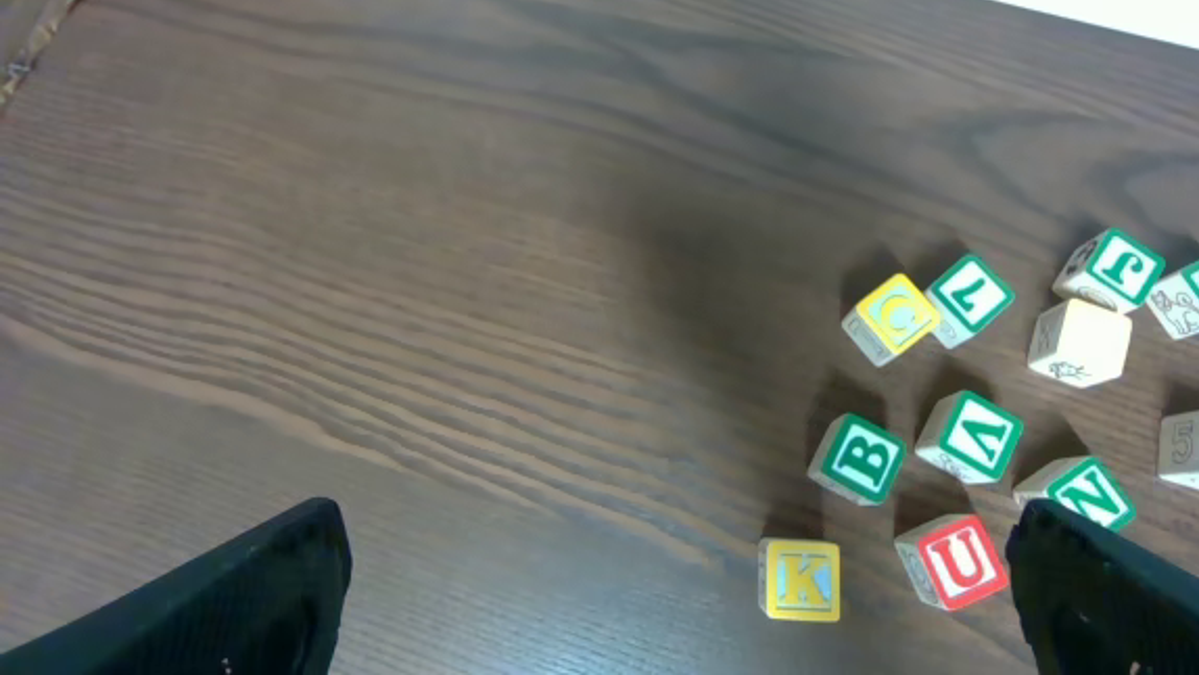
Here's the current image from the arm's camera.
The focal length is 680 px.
Grasp planning: width of the cube at column 957, row 573 in inches? Return JSON.
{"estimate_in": 1.5}
Tell me how far it is between the block at column 1083, row 333 and the cube at column 957, row 573. I need it in inches. Return JSON.
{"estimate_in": 4.9}
In this picture, how far from the camera is the cube at column 957, row 573 in inches? Return JSON.
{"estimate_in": 11.0}
